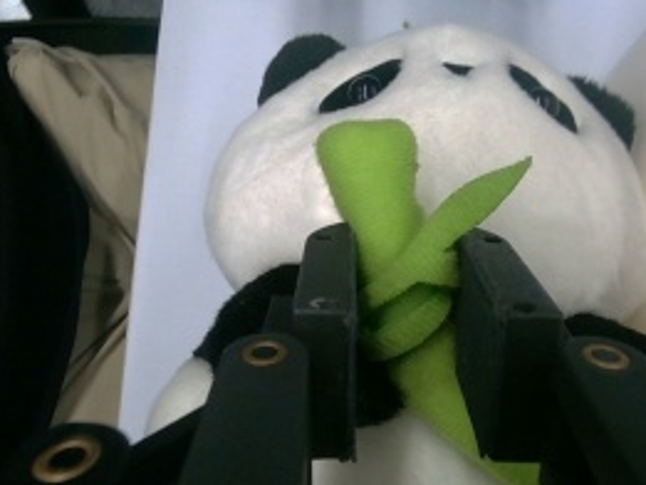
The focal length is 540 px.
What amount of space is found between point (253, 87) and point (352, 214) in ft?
0.57

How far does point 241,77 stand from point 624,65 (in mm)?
176

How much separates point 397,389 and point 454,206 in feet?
0.12

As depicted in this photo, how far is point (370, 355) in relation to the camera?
3.96 inches

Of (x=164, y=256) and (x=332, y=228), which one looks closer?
(x=332, y=228)

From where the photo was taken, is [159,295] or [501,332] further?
[159,295]

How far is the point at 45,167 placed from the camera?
350 millimetres

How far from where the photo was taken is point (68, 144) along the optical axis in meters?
0.37

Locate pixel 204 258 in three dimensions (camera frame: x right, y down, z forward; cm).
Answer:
(-5.5, 0.7, 25.2)

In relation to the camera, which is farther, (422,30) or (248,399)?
(422,30)

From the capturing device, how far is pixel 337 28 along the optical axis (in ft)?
0.89

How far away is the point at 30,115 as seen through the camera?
35.5 cm

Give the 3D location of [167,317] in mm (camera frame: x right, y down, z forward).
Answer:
(-70, 34, 248)

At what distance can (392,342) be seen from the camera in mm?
97

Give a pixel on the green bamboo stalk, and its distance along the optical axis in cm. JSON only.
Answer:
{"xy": [402, 290], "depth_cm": 9.7}

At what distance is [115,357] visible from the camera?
37.5cm

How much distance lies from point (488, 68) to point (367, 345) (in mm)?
97

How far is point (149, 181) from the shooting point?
0.26 metres
